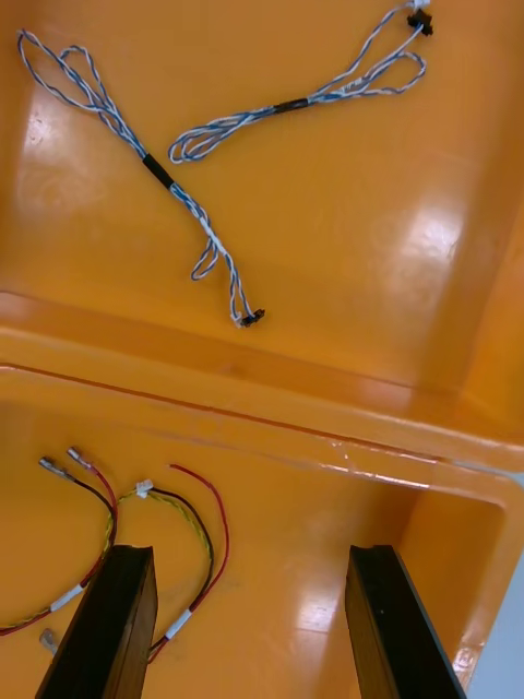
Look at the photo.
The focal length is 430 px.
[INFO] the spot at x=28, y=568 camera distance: 25.9 centimetres
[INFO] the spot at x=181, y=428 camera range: 18.8 centimetres
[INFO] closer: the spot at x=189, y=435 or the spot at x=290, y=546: the spot at x=189, y=435
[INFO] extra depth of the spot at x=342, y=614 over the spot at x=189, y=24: 7.0 centimetres
